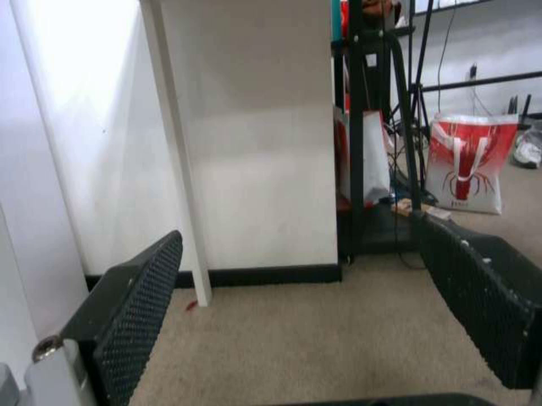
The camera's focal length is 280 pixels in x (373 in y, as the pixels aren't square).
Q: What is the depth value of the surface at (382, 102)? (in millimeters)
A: Around 2574 millimeters.
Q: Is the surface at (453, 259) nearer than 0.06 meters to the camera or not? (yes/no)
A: No.
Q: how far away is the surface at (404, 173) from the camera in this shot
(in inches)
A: Around 56 inches.
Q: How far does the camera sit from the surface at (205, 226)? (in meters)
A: Around 0.91 meters.
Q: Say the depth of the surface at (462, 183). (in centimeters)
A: Around 119 centimeters.
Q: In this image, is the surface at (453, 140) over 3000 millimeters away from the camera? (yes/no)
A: No.
